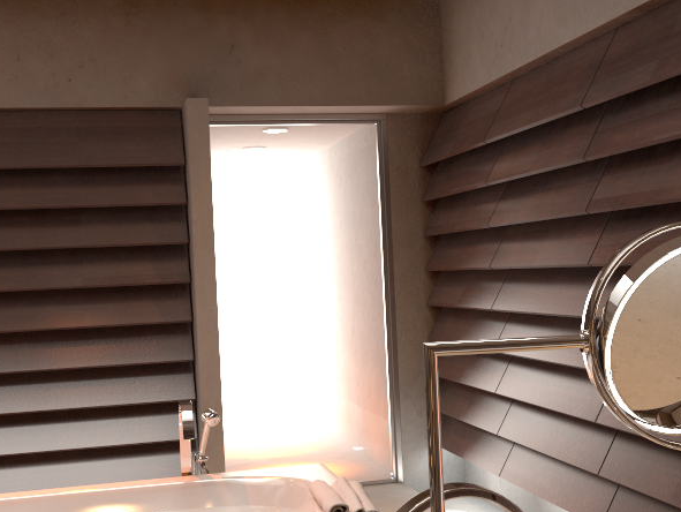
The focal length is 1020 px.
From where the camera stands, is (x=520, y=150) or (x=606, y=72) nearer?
(x=606, y=72)

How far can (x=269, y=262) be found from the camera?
17.7ft

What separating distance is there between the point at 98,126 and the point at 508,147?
1975mm

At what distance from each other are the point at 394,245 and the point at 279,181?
2.32 ft

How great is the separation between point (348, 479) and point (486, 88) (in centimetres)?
219

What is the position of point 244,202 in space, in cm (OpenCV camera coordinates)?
(-50, -28, 539)

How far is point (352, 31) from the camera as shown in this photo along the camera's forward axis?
206 inches

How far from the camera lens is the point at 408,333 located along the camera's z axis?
5.54 metres

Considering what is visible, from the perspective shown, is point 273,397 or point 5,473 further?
point 273,397

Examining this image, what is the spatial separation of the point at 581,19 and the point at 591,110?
0.34m

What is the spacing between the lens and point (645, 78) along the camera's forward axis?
321 cm

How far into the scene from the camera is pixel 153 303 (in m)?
4.96

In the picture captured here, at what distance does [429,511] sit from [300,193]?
178 cm

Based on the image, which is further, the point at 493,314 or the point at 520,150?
the point at 493,314

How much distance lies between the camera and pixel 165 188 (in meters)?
4.98

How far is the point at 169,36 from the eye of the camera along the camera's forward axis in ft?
16.5

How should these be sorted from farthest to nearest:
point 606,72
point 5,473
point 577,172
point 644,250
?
point 5,473 → point 577,172 → point 606,72 → point 644,250

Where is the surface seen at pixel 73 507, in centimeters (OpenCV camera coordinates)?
(-85, 80, 327)

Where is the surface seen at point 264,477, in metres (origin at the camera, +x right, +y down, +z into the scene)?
(-0.25, 0.73, 3.35)

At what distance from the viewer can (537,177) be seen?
430 centimetres

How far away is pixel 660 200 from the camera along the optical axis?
314cm

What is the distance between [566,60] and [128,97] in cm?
214

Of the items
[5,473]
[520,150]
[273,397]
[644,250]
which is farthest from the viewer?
[273,397]
